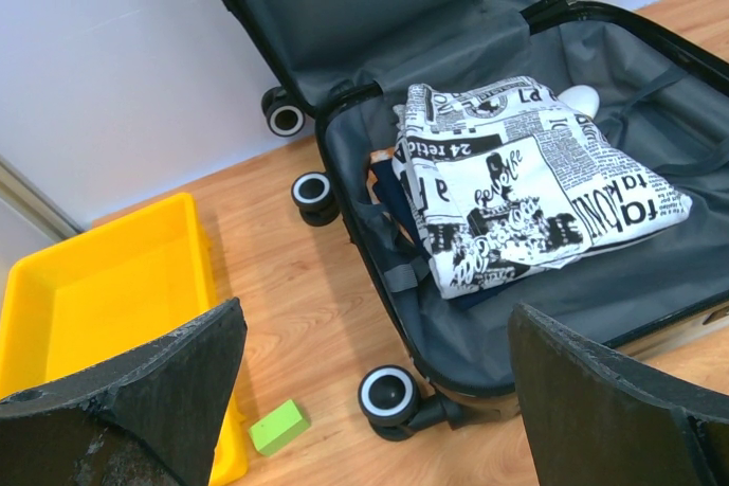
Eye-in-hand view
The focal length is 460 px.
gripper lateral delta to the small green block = Left: 90 mm
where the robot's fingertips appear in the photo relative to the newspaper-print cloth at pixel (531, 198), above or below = Below
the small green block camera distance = 428 mm
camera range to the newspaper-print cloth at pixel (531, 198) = 431 mm
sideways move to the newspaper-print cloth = Right: 144 mm
